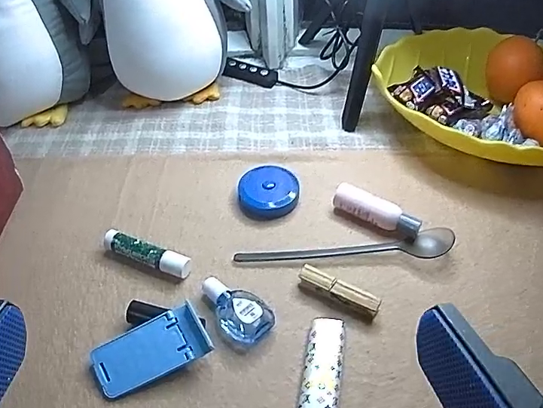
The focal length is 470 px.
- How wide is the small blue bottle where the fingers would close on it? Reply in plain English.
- The small blue bottle has a width of 2.9 cm.
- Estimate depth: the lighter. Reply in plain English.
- Along the camera's viewing axis, the lighter is 27.2 cm out.
